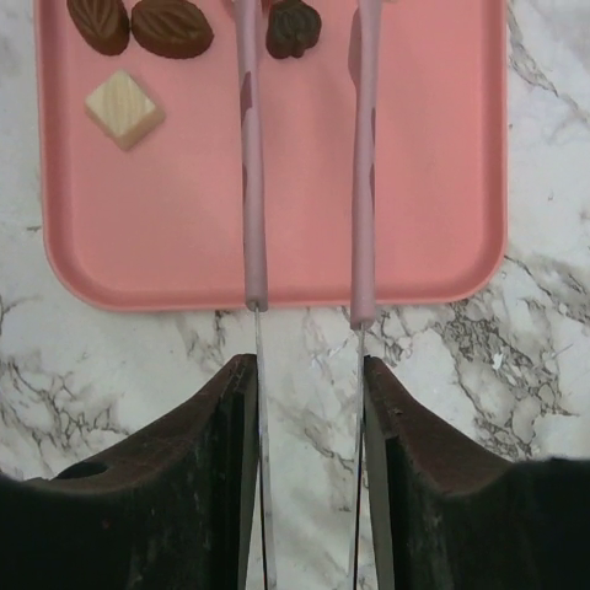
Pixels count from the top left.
the pink tray near (x=144, y=214) forward offset from the fingertips along the tool axis (centimetres) = 11.3
the chocolate near (x=172, y=31) lateral offset from jaws (centimetres) = 6.5 to the left
the pink tray near (x=144, y=214) lateral offset from jaws (centimetres) = 8.3 to the left
the chocolate near (x=172, y=31) offset from the fingertips along pointing direction (centimetres) = 16.4
